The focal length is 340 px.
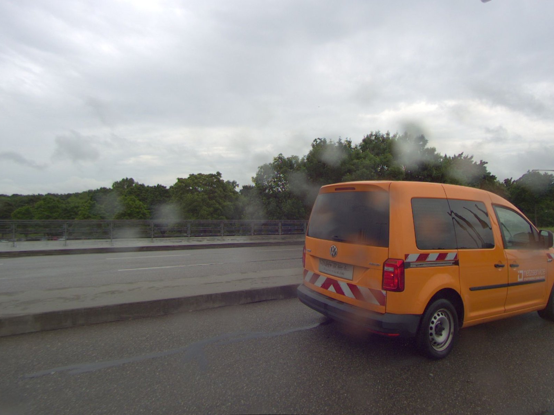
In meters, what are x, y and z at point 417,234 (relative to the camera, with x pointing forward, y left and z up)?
(3.36, -1.38, -0.26)

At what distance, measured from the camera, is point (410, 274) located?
3257mm

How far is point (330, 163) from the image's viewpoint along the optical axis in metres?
28.9

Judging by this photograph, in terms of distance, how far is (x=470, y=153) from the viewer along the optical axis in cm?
6841

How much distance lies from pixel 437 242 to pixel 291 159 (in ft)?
84.7

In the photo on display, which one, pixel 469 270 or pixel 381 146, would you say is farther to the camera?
pixel 381 146

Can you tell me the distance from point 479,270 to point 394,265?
4.78 ft

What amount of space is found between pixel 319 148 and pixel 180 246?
15112 mm

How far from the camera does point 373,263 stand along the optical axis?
120 inches

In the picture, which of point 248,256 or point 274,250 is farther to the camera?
point 248,256

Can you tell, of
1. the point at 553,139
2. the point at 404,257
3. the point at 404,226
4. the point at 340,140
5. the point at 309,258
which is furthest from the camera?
the point at 340,140

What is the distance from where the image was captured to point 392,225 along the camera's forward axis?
11.4 ft

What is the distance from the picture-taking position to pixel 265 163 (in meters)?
29.4

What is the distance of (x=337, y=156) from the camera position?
94.9 feet

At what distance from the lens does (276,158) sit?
28966 millimetres

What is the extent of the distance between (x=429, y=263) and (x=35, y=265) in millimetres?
10372

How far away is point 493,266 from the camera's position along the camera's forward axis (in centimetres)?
403

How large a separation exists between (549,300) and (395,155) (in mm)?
26382

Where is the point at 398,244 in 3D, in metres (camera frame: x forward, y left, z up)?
(3.20, -1.13, -0.33)

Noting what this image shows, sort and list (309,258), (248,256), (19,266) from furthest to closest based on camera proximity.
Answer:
(19,266) → (248,256) → (309,258)

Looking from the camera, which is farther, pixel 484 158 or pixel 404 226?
pixel 484 158

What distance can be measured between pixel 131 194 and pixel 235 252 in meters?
82.4

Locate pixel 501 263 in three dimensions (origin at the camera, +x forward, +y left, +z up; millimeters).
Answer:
(4189, -2722, -651)
